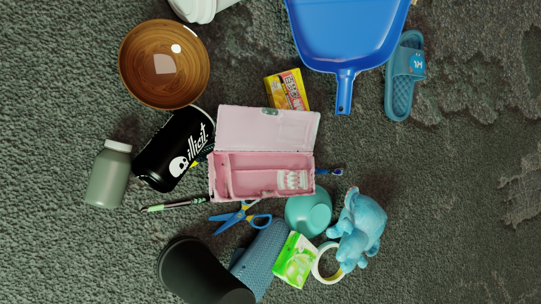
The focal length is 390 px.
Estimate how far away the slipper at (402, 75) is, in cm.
89.2
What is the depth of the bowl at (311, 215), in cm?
82.8
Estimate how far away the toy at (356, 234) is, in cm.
84.0
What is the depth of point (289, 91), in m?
0.78
